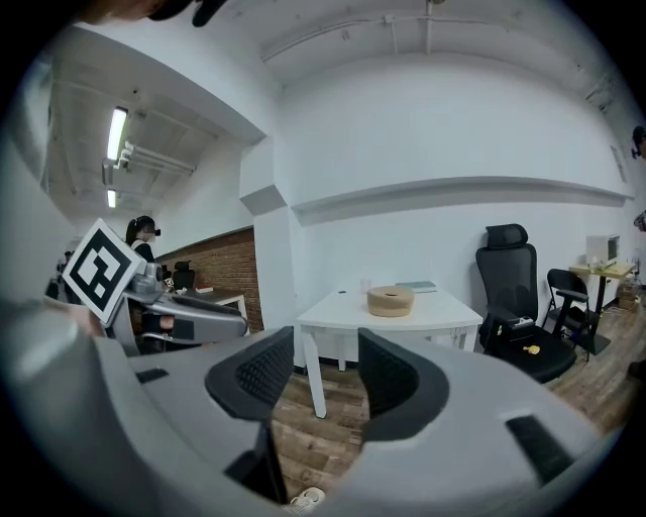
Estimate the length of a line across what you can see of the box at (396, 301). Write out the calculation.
True size ≈ 20.1 cm
Edge pixels: (367, 301), (413, 301)
Size in pixels = 413 − 367 = 46 px
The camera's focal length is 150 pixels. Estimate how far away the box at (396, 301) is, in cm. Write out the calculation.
Depth = focal length × true size ÷ size in pixels = 150 × 20.1 ÷ 46 = 65.5 cm
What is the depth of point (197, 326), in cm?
10.8
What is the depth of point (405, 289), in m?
0.671
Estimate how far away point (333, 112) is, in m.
1.048
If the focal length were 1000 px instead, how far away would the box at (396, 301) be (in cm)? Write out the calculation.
Depth = focal length × true size ÷ size in pixels = 1000 × 20.1 ÷ 46 = 437.0 cm
